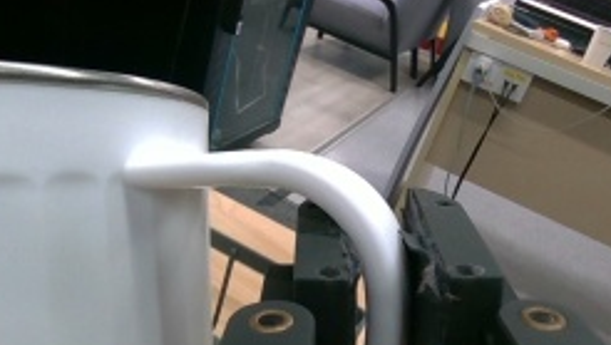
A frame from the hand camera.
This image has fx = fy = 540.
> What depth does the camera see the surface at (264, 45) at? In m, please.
It's about 1.82 m away.
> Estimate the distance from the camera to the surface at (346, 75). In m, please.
The camera is 3.38 m from the surface at (346, 75).
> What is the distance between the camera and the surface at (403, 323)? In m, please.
0.09 m from the camera.
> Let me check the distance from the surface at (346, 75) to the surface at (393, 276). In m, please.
Close to 3.36 m.
